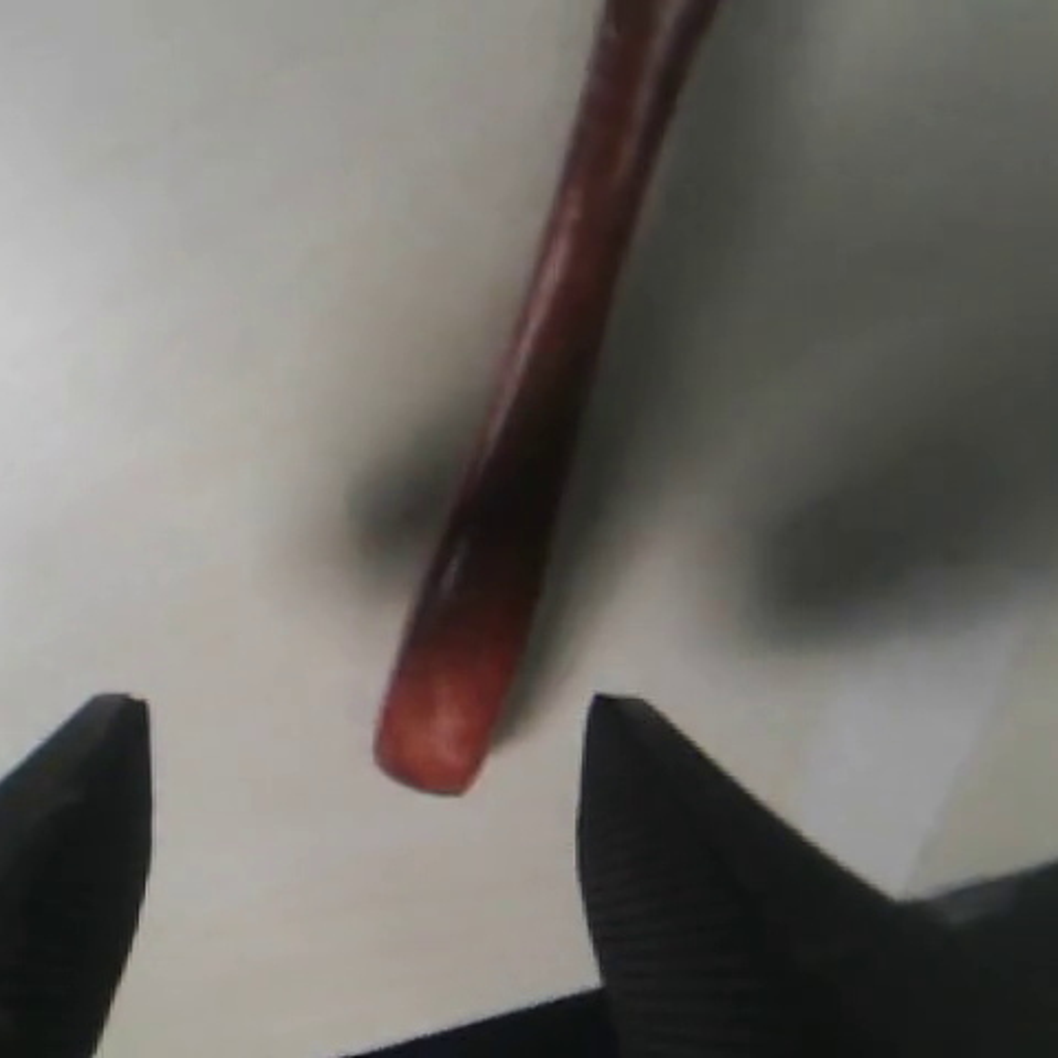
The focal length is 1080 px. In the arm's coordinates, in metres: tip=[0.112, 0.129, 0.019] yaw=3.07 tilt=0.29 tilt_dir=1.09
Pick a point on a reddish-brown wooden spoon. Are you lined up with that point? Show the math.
Reddish-brown wooden spoon: at (470, 627)
Spot straight below the gripper: (386, 671)
Offset right in the image: about 0.009 m
Offset up in the image: about 0.011 m
Image right, in the arm's axes = (cos(yaw), sin(yaw)) = (cos(3.07), sin(3.07)) = (-0.997, 0.072)
Image up, in the arm's axes = (-sin(yaw), cos(yaw)) = (-0.072, -0.997)
Move = offset right * image right + offset up * image up = 0.009 * (-0.997, 0.072) + 0.011 * (-0.072, -0.997) = (-0.010, -0.010) m
Goal = tip + move = (0.112, 0.129) + (-0.010, -0.010) = (0.102, 0.119) m
Distance to move = sqrt((-0.010)^2 + (-0.010)^2) = 0.014 m
Lined up (within 0.02 m)? 0.014 < 0.02, so yes
